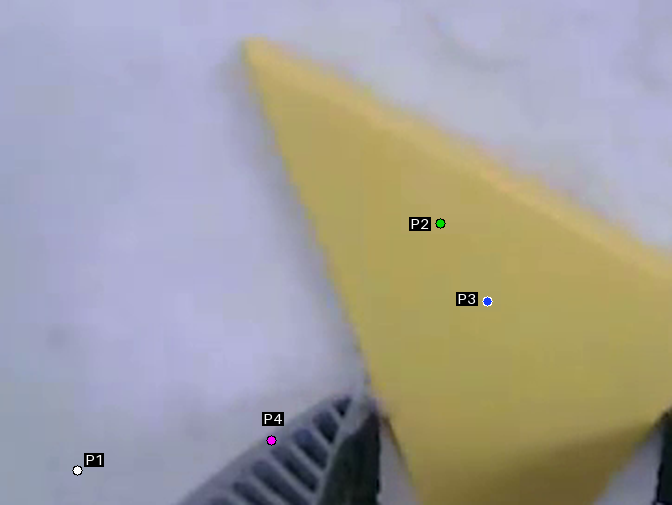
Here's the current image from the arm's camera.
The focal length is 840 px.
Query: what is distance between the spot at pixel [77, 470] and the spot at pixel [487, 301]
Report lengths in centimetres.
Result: 7.5cm
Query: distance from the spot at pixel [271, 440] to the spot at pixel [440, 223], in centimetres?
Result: 3.6cm
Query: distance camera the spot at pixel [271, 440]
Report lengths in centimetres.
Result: 11.0cm
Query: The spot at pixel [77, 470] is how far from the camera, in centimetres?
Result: 14.1cm
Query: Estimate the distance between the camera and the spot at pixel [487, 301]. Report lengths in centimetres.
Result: 11.0cm
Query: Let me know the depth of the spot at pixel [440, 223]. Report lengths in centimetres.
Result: 10.7cm
